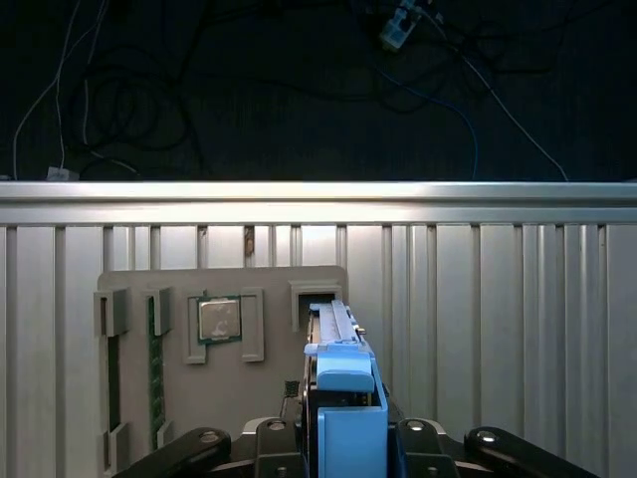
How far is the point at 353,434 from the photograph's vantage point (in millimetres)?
110

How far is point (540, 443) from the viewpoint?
35.1cm

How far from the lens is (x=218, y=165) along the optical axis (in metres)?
1.14

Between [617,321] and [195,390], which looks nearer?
[195,390]

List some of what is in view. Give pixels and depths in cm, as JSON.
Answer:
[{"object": "disk", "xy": [343, 382], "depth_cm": 11.5}, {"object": "grey holder", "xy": [270, 284], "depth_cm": 33.0}, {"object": "processor chip", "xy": [220, 319], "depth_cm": 32.0}]

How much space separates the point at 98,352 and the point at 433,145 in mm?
1065

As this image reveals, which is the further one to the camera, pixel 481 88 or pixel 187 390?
pixel 481 88

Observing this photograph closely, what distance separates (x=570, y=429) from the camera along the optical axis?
0.35m

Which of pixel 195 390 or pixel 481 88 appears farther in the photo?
pixel 481 88

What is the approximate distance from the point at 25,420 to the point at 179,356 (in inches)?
5.58

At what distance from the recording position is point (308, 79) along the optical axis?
114.8 centimetres

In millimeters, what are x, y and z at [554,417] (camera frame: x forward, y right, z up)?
(351, 213, -156)

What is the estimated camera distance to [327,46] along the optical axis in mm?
1149

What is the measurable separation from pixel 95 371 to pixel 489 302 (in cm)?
34.6

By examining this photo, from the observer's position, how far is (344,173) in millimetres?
1156

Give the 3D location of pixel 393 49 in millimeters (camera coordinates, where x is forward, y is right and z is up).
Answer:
(1156, 222, 576)

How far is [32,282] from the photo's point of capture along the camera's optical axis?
32.8 cm

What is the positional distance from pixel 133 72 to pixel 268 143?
1.446ft
